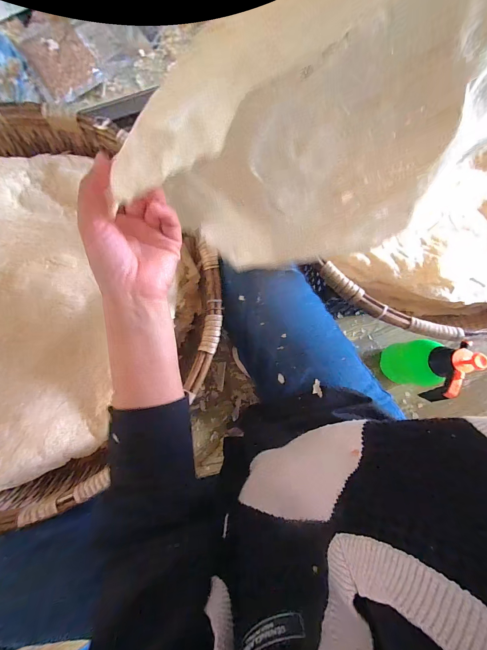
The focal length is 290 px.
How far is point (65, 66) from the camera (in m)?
0.54
